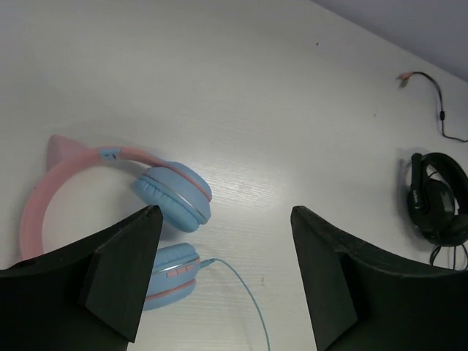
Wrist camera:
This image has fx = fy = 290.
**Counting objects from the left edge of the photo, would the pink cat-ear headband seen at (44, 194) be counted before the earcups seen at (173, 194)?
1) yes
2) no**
1

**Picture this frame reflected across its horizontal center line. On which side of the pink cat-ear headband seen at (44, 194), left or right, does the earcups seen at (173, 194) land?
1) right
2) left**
1

